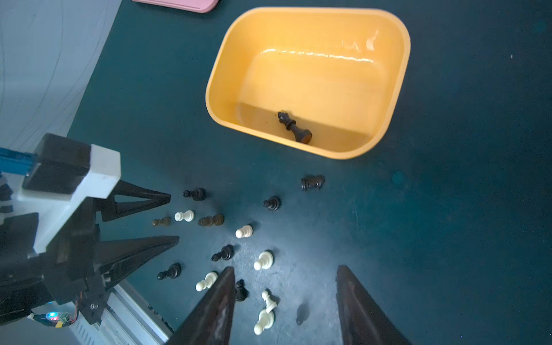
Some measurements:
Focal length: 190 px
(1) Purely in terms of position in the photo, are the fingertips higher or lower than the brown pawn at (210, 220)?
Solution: lower
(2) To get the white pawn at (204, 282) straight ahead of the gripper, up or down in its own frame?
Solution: down
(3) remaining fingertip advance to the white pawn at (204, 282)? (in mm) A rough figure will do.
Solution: 123
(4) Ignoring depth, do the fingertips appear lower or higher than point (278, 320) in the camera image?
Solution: higher
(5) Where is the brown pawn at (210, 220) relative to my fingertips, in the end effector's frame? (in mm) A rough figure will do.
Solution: 106 left, 107 down and 166 forward
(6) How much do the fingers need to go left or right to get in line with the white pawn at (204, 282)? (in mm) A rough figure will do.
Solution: 112 left
